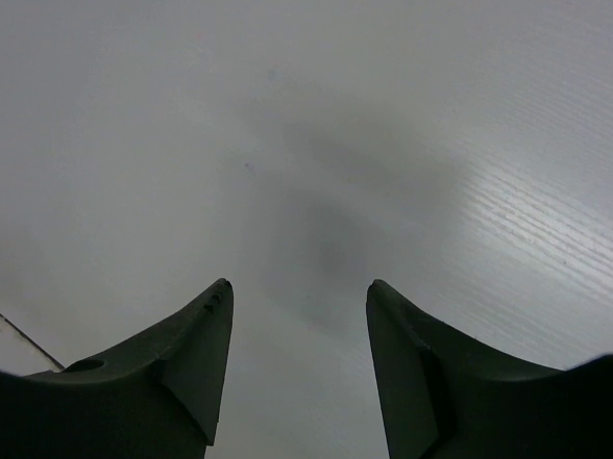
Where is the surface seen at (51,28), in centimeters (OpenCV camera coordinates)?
(-22.4, -17.7, 35.4)

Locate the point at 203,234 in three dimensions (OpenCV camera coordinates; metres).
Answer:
(-0.081, 0.004, 0.324)

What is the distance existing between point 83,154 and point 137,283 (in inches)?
4.84

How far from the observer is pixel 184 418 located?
3.43 inches

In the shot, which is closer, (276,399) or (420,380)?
(420,380)

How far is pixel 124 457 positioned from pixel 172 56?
1.038 ft

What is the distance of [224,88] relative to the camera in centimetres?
30.6

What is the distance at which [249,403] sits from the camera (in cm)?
32.5

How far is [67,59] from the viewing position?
351 mm

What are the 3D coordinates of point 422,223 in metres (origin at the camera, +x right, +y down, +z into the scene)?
(0.076, -0.004, 0.270)

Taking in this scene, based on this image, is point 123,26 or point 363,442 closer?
point 363,442

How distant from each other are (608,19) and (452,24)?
0.082 m

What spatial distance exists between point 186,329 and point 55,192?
1.133ft

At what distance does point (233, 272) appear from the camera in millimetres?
319

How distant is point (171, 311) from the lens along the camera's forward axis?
341 mm

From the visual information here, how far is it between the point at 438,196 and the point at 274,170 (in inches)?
4.57

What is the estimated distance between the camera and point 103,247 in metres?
0.358

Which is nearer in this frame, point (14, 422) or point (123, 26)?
point (14, 422)

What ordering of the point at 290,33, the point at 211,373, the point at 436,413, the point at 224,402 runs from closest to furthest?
the point at 436,413 < the point at 211,373 < the point at 290,33 < the point at 224,402

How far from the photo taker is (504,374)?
0.063 meters

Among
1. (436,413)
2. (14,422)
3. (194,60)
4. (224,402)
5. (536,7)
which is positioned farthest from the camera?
(224,402)

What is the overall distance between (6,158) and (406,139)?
1.218ft

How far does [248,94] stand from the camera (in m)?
0.300
